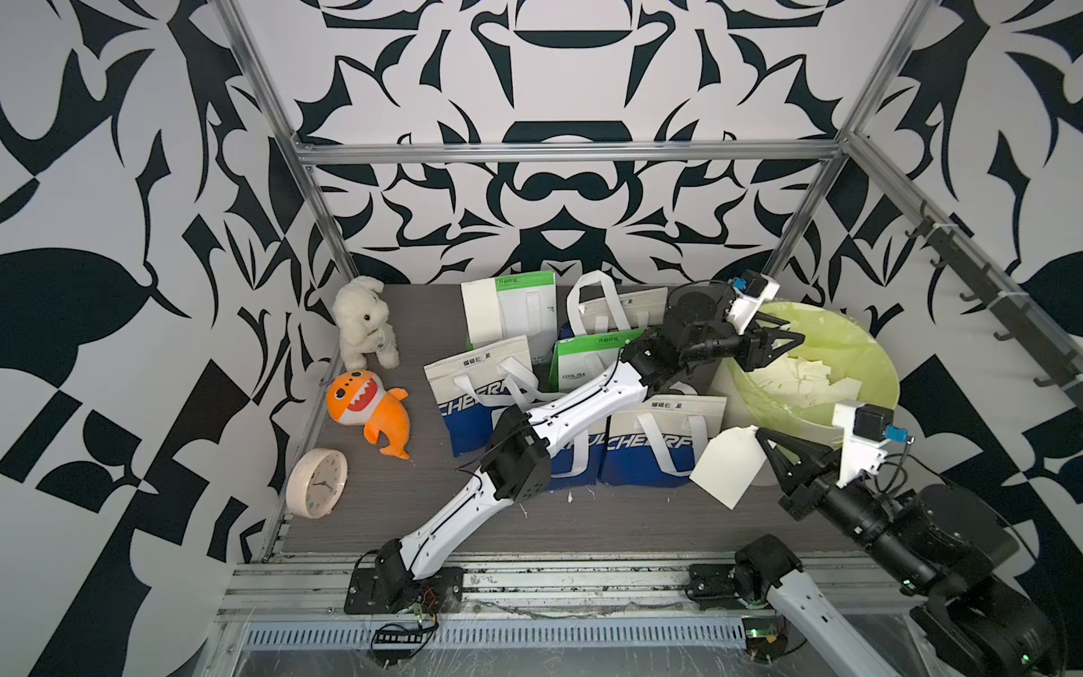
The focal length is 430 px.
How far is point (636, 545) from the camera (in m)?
0.80
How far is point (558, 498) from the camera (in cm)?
85.9
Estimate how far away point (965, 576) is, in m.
0.38
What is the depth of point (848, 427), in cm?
46.1
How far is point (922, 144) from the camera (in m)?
0.77
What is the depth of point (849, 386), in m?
0.80
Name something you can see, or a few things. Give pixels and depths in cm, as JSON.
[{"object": "white receipt on back bag", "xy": [480, 298], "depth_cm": 90.1}, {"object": "orange plush monster toy", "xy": [355, 398], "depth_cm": 90.4}, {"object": "white plush rabbit toy", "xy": [360, 313], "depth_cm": 92.5}, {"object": "aluminium frame", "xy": [846, 146], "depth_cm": 92.6}]
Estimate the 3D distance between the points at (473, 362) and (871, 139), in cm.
94.9
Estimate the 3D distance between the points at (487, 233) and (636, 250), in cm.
41.8
